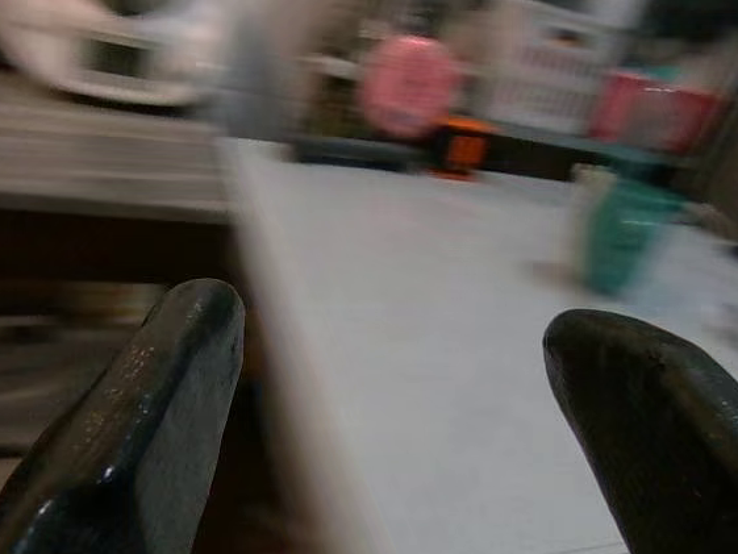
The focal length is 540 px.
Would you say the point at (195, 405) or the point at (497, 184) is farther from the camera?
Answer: The point at (497, 184).
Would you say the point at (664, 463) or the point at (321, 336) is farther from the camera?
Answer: The point at (321, 336).
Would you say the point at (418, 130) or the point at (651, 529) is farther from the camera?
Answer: The point at (418, 130).
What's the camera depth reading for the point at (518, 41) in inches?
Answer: 33.5 in.
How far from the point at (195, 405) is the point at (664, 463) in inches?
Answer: 2.5 in.
